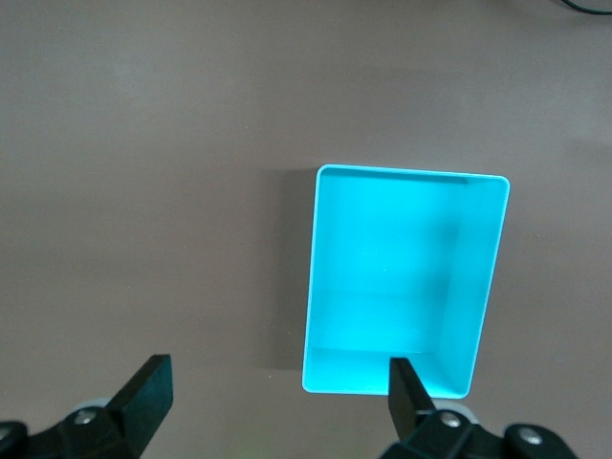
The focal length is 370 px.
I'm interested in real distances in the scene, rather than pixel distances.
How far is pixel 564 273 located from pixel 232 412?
600 millimetres

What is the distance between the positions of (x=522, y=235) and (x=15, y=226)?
78.3cm

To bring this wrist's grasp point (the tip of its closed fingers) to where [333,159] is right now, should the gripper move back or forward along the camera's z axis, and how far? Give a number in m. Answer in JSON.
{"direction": "forward", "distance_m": 0.381}

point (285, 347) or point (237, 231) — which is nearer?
point (237, 231)

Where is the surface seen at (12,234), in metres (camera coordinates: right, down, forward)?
(-0.455, 0.006, 0.565)

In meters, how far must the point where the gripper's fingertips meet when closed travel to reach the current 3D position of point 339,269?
0.42

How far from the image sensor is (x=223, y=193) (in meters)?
0.55

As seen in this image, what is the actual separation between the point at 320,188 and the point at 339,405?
14.90 inches

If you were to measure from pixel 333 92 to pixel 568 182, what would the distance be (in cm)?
38.0

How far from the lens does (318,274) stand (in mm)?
584

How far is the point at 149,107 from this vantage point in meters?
0.53

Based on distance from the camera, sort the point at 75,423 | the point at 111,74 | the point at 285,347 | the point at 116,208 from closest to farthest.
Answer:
the point at 75,423 < the point at 111,74 < the point at 116,208 < the point at 285,347

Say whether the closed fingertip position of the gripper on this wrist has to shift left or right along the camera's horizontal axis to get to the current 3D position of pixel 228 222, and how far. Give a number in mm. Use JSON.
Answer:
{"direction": "left", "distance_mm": 111}

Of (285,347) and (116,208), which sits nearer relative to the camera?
(116,208)

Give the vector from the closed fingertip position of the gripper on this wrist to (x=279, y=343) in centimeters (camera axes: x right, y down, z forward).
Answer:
(-3.7, 12.7, 44.8)

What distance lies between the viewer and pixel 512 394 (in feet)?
2.09

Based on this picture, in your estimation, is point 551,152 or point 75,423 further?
point 551,152

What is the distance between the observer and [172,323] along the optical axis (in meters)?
0.60

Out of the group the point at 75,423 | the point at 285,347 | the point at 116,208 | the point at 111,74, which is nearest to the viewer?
the point at 75,423

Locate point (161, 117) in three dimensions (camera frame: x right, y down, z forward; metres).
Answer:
(-0.211, -0.163, 0.528)

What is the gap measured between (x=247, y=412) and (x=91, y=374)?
0.893 feet

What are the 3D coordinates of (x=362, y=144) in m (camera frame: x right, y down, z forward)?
(0.079, -0.126, 0.540)

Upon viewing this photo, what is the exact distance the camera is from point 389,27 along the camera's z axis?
19.87 inches

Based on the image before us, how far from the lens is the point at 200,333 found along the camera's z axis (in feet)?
1.99

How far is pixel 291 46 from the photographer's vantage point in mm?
509

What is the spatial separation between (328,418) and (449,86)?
572mm

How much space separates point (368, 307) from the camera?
59.8cm
